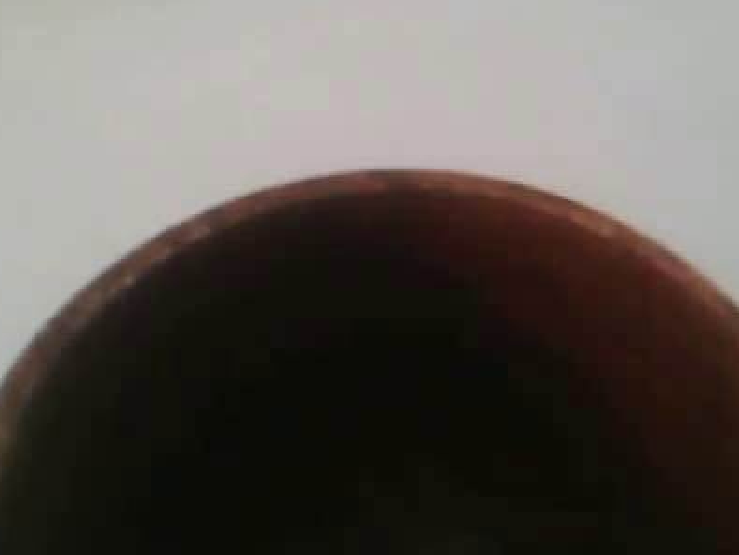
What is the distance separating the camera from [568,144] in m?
0.28

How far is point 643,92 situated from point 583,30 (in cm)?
4.6

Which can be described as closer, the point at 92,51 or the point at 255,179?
the point at 255,179

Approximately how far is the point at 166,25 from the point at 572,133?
0.17 meters

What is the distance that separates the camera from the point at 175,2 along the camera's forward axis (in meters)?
0.37

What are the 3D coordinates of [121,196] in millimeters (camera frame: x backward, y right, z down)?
(-281, -76, -25)

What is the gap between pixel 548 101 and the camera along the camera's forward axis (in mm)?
303

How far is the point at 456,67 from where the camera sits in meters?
0.32

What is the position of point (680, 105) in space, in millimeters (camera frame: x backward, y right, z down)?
(-295, 102, -56)

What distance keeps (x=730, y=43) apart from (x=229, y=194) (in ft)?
0.61

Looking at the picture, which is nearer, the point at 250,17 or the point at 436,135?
the point at 436,135

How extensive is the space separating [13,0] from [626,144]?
0.856ft

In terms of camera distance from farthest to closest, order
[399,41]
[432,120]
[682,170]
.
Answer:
1. [399,41]
2. [432,120]
3. [682,170]

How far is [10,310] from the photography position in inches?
9.73

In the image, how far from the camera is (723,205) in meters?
0.26

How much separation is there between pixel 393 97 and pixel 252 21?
0.269ft

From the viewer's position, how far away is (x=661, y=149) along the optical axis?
0.28 m

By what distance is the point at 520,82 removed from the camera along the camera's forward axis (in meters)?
0.31

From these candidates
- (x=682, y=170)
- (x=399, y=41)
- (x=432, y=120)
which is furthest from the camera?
(x=399, y=41)

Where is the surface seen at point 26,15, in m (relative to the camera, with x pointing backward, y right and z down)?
(-0.370, -0.140, -0.107)

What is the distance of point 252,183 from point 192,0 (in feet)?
0.43

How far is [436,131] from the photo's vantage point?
29.7 cm

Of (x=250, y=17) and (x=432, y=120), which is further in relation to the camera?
(x=250, y=17)
